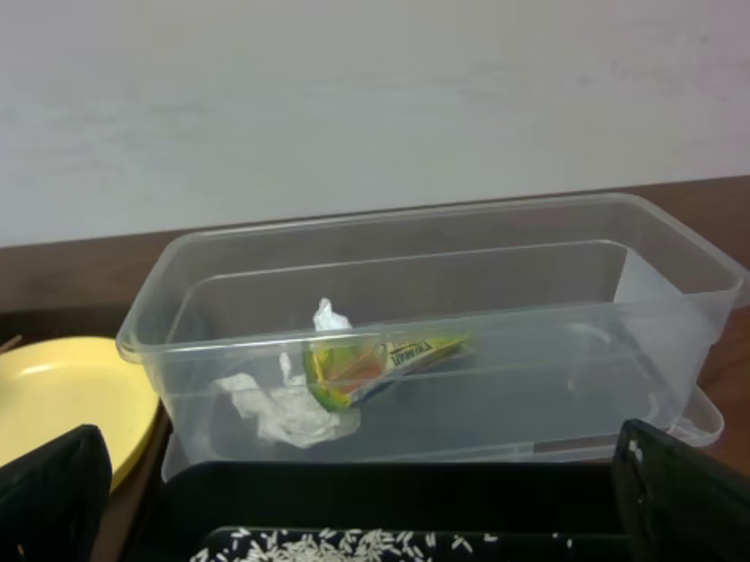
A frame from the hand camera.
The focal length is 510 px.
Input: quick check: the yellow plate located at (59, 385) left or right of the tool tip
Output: Looks like left.
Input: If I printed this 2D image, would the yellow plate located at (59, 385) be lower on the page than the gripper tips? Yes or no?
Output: No.
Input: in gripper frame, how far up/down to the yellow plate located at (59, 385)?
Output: It's 6.2 inches down in the gripper's frame.
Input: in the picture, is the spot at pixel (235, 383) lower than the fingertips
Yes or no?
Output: No.
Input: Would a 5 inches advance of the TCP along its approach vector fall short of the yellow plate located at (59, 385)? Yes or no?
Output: yes
